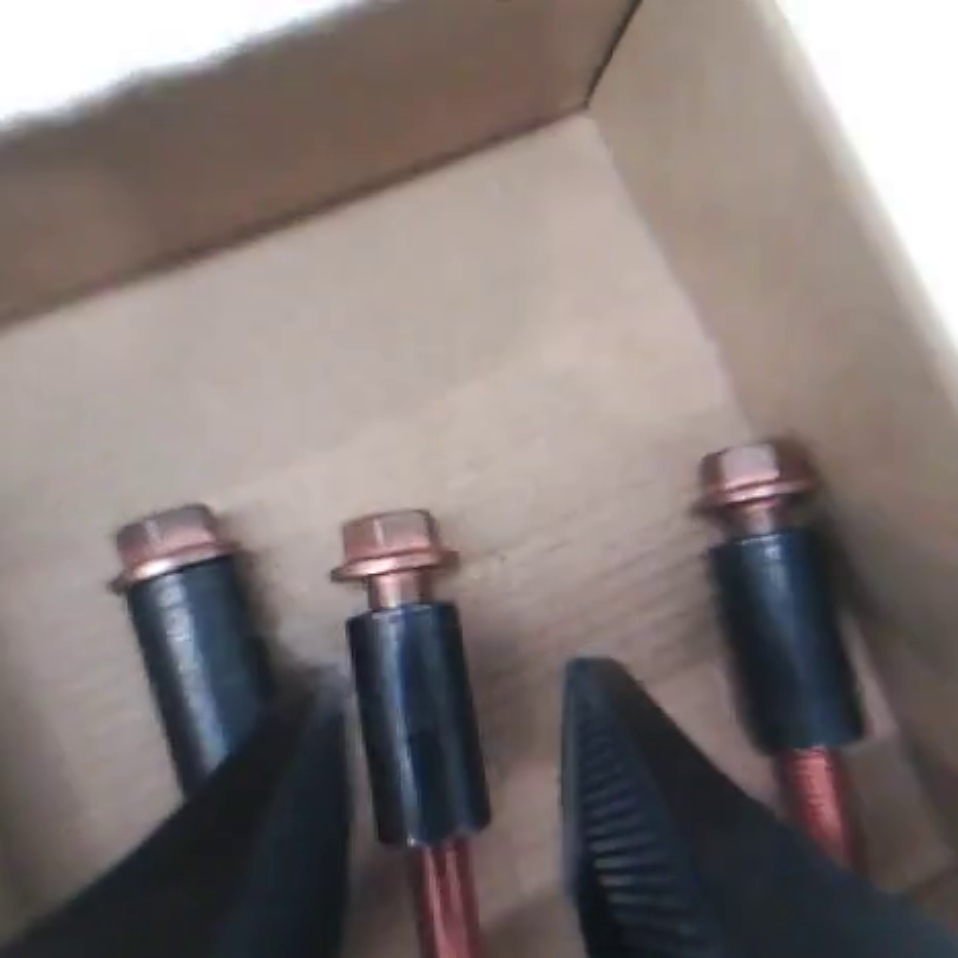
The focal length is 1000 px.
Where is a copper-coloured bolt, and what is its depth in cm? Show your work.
Location: (173, 539)
Endpoints: (120, 558), (221, 523)
Apparent span = sqrt((221 - 120)^2 + (558 - 523)^2) = 107 px
True span: about 1.5 cm
Distance = focal length * true span / apparent span = 1000 * 1.5 / 107 = 14.0 cm
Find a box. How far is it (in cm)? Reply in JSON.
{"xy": [480, 262], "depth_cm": 17.4}
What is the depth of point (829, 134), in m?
0.127
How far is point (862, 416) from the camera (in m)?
0.141
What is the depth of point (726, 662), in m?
0.164
